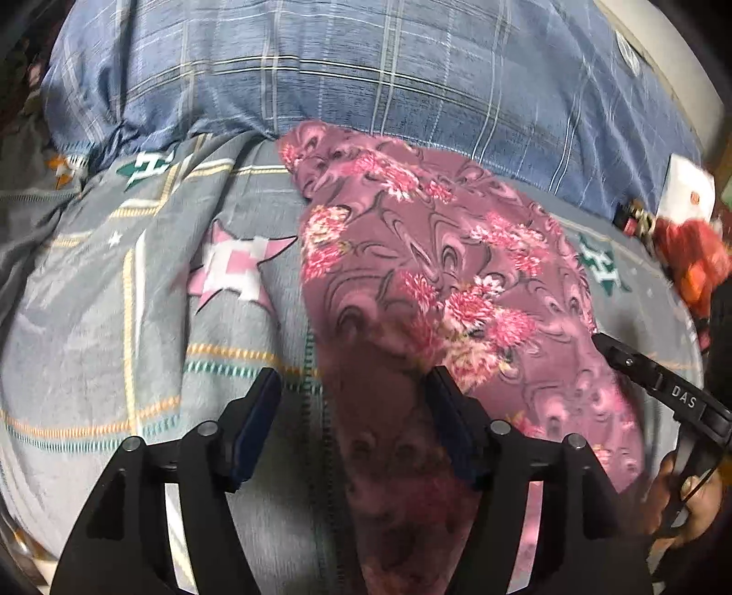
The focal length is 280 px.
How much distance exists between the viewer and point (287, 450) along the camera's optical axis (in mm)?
118

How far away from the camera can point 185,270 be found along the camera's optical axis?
15.4 centimetres

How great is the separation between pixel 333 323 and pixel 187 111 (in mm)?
370

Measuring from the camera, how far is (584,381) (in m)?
0.12

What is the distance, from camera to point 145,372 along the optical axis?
11.6 cm

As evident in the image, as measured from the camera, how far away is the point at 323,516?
0.332ft

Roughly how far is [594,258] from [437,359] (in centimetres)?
32.3

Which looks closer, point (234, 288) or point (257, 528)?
point (257, 528)

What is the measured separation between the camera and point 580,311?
152 mm

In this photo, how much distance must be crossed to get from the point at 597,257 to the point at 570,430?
0.30m

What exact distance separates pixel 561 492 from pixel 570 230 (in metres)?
0.38

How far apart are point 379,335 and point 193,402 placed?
98 millimetres

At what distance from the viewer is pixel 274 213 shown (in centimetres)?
20.7

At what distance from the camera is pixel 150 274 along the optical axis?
0.15 metres

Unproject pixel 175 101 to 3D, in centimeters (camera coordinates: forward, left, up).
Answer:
(23.3, 24.6, 26.5)

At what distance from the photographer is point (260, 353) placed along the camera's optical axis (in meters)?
0.14

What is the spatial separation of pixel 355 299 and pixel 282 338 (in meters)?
0.06

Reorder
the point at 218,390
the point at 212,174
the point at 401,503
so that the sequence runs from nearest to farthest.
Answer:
the point at 401,503
the point at 218,390
the point at 212,174

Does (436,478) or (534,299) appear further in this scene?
(534,299)

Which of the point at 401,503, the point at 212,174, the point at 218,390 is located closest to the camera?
the point at 401,503

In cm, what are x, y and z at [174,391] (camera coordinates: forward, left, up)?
(11.5, 9.6, -4.5)

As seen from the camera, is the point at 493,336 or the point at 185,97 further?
the point at 185,97

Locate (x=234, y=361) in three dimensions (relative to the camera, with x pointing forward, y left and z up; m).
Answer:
(0.131, 0.066, -0.030)
